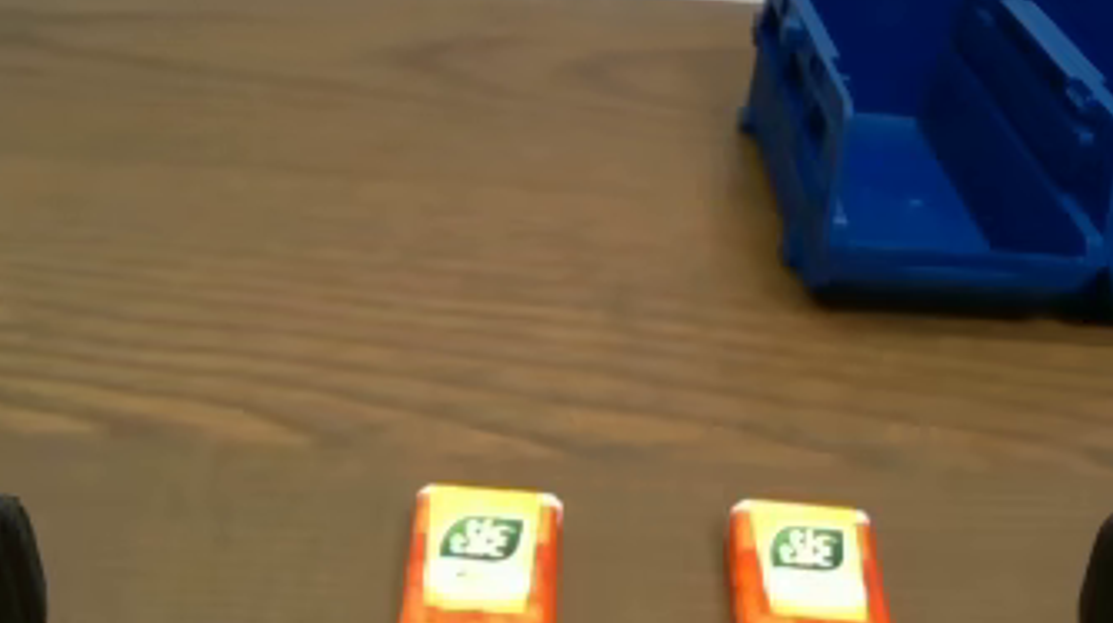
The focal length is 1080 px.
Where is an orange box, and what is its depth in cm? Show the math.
Location: (478, 601)
Opposite edges: (401, 611), (551, 622)
Apparent size = √((551 - 401)² + (622 - 611)²) = 150 px
Physical size ≈ 3.6 cm
Distance from the camera = focal length · physical size / apparent size = 1080 · 3.6 / 150 = 25.9 cm
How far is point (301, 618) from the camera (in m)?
0.269
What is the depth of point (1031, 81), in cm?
41.1
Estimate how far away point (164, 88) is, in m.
0.484
